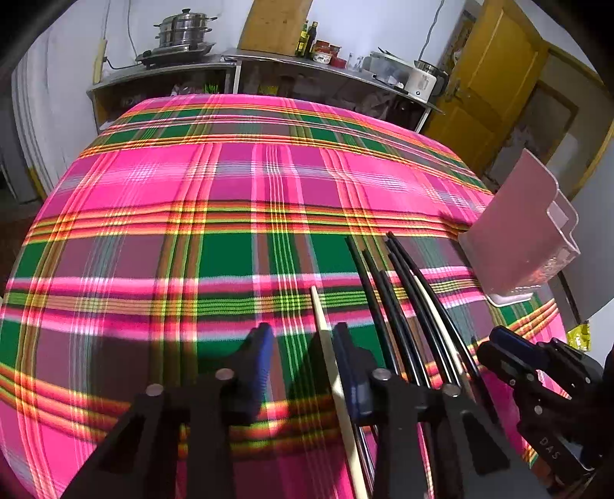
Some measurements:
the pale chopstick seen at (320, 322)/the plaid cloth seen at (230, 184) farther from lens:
the plaid cloth
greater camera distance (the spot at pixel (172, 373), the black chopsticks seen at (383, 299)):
the black chopsticks seen at (383, 299)
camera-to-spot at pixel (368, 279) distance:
16 cm
